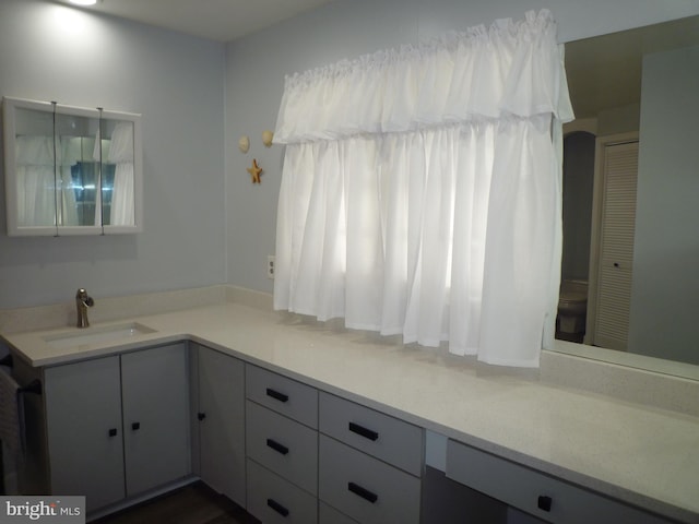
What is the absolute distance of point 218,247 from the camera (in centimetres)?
309

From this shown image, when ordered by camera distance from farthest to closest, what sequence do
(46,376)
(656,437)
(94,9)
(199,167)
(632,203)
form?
(199,167), (94,9), (46,376), (632,203), (656,437)

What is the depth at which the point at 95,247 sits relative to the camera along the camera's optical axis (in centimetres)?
257

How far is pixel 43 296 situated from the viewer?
241 cm

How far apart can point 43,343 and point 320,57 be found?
184 cm

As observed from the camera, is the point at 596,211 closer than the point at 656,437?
No

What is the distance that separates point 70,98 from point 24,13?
0.40m

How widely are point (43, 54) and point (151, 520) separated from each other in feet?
7.31

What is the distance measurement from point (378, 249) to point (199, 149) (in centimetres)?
143

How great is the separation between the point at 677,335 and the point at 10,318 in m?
2.72

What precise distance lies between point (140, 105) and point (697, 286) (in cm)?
266

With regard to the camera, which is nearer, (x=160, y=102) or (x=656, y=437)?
(x=656, y=437)

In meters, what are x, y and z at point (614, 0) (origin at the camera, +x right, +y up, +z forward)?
(0.82, 0.80, 1.51)

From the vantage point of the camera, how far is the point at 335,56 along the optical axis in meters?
2.37

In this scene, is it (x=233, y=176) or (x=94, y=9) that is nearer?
(x=94, y=9)

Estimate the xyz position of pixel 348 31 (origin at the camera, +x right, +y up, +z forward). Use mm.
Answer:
(-3, 1081, 2303)

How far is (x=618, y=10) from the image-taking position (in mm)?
1508

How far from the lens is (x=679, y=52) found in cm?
145

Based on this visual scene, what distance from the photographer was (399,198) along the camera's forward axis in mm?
2043

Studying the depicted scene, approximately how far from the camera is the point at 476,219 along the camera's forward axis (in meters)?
1.82

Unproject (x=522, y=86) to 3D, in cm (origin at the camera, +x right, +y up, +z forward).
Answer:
(57, 57, 161)

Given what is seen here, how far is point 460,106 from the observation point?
1783 millimetres

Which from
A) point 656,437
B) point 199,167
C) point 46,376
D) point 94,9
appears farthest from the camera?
point 199,167
